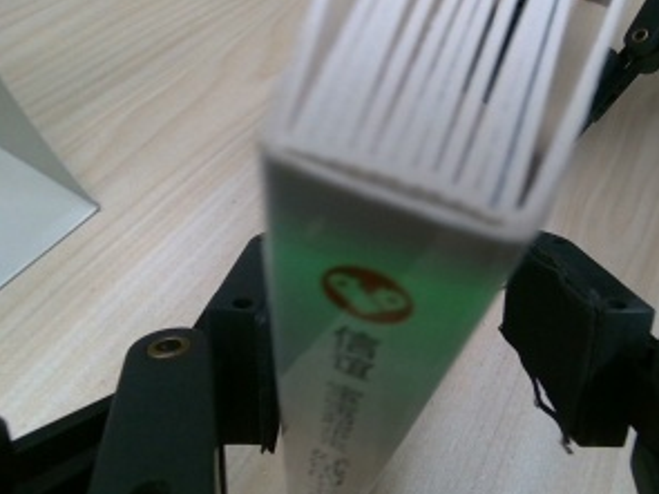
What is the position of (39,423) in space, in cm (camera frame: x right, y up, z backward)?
(-8.1, -5.0, -14.2)

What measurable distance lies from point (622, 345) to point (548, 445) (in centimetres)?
9.0

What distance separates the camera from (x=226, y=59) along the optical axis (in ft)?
0.814

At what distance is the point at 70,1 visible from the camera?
268mm

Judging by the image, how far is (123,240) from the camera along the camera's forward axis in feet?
0.590

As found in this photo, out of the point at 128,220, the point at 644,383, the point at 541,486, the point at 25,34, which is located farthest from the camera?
the point at 25,34

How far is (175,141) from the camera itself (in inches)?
8.29

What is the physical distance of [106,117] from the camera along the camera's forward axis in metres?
0.217

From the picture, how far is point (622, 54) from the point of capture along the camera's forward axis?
6.93 inches

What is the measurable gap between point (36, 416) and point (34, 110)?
136 mm

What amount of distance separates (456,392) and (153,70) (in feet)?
0.660

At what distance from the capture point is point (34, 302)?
0.163 metres

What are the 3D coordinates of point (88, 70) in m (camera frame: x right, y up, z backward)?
(-0.113, 0.083, -0.235)

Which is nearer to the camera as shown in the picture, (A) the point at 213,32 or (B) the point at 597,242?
(B) the point at 597,242

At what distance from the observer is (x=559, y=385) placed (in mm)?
81

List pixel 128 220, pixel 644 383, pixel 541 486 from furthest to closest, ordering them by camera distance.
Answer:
1. pixel 128 220
2. pixel 541 486
3. pixel 644 383

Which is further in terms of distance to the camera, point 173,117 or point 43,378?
point 173,117

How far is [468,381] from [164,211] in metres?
0.127

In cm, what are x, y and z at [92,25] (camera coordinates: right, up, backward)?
(-12.2, 11.4, -25.7)

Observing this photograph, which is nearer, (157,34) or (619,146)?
(619,146)

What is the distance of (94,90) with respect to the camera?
0.744ft

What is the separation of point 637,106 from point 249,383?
0.886 feet
